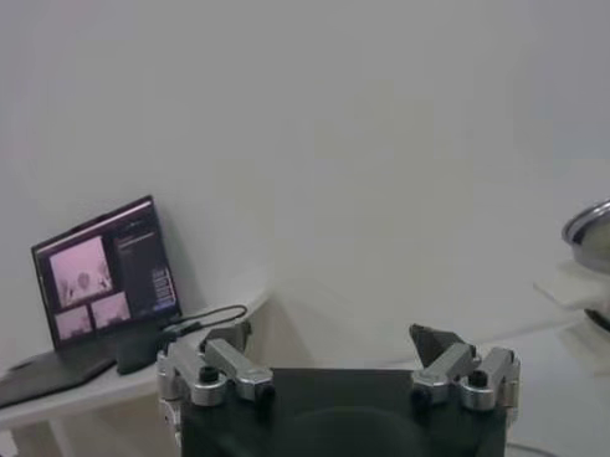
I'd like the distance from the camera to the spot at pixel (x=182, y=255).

0.87 meters

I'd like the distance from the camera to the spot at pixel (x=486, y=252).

0.67 meters

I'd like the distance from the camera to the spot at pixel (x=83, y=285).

0.93 meters

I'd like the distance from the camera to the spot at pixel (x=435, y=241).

0.70 meters

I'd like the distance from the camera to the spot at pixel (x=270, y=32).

0.75 meters

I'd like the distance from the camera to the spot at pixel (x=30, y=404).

0.61 meters

